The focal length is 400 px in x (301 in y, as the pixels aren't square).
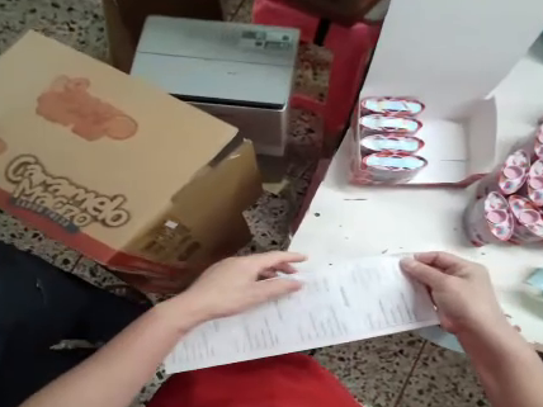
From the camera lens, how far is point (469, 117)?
652mm

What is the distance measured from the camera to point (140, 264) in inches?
25.27

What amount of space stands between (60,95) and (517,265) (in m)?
0.745

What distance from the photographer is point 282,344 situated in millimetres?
387

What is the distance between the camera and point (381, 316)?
379mm

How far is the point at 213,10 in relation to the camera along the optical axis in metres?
1.244

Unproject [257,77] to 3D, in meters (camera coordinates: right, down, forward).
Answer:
(-0.027, -0.320, 0.864)

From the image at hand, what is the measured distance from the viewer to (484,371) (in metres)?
0.322

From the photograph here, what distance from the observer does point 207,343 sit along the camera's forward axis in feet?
1.320

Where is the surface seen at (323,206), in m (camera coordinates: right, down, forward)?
(0.079, 0.010, 0.616)

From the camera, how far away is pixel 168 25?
89.5cm

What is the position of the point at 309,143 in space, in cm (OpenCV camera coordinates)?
(12.0, -23.9, 132.5)

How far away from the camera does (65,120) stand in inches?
23.91
